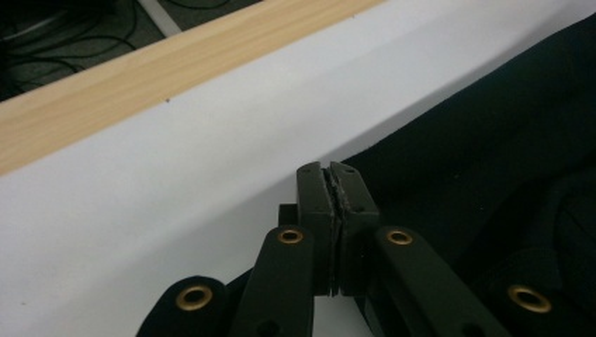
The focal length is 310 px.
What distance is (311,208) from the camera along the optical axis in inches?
3.33

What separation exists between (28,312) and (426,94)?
31.3cm

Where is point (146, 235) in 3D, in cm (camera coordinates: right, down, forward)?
(-9.8, 4.3, 19.6)

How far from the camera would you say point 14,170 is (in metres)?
0.24

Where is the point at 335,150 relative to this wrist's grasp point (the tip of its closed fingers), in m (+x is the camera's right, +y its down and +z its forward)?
(0.018, -0.021, 0.117)

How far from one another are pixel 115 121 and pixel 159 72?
6.4 cm

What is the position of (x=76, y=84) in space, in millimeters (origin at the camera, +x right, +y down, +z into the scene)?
(-205, -78, 280)

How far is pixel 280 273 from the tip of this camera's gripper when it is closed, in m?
0.06

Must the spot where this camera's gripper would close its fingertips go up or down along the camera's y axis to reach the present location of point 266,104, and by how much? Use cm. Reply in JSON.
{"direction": "up", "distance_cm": 6.0}

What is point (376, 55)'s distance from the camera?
282mm

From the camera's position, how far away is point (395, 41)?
0.29 meters

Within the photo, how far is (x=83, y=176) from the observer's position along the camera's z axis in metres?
0.21

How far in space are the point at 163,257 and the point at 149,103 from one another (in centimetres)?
15.1

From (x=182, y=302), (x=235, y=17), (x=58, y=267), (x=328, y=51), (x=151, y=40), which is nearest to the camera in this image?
(x=182, y=302)

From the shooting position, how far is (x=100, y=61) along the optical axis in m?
1.20

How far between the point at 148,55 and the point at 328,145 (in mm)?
209

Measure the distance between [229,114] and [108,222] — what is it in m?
0.11

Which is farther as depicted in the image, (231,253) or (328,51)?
(328,51)

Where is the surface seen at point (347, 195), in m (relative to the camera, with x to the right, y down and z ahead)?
(0.015, 0.008, 0.090)

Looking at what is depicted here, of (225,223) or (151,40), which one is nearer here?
(225,223)

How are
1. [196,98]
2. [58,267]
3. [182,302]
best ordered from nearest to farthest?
[182,302], [58,267], [196,98]

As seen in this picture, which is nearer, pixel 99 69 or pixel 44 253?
pixel 44 253

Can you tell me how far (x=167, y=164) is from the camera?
221 millimetres

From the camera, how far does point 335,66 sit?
0.895 ft

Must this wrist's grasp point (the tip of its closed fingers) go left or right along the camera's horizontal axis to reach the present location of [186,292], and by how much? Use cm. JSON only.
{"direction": "left", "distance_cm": 3.1}

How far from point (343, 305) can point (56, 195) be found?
0.20m

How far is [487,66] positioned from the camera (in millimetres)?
278
